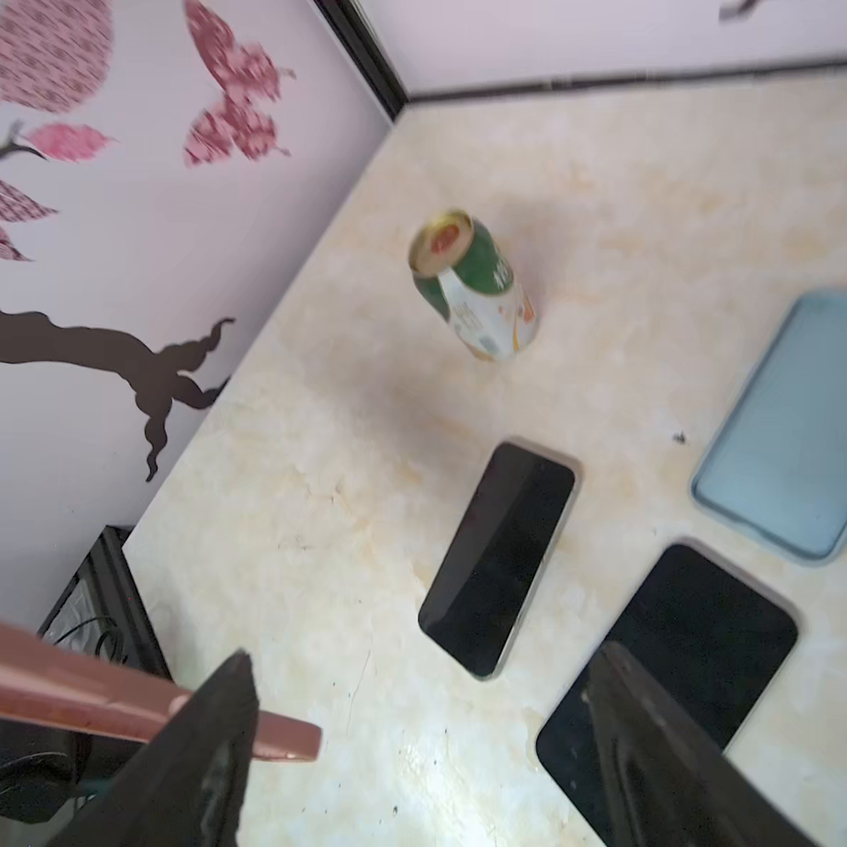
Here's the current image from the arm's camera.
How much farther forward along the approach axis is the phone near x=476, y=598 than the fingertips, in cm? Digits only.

18.1

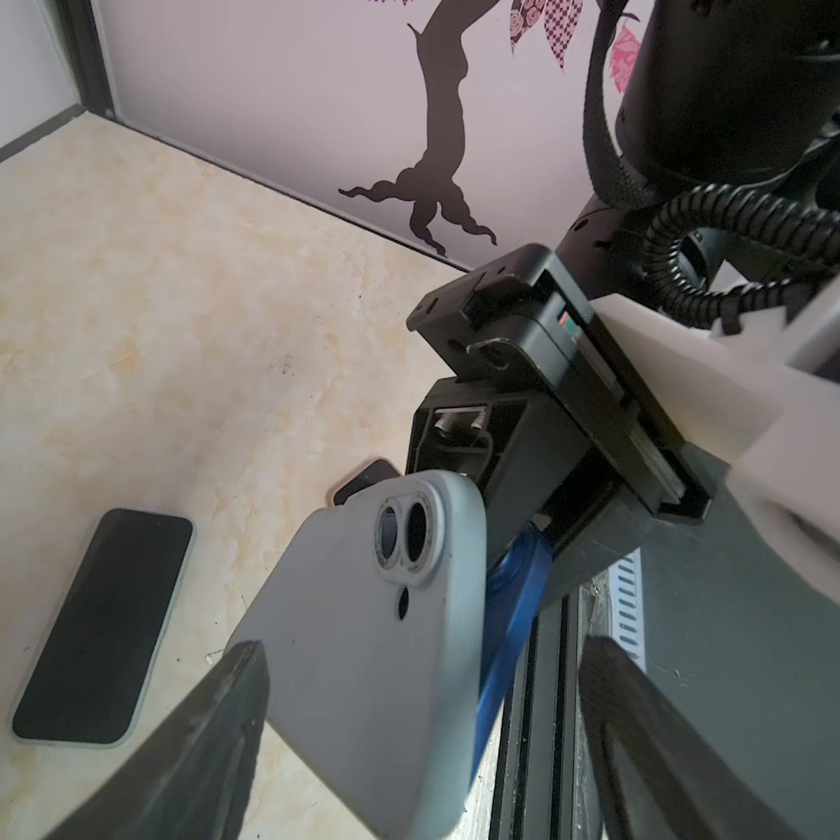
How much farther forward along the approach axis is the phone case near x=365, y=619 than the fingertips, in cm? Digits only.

2.7

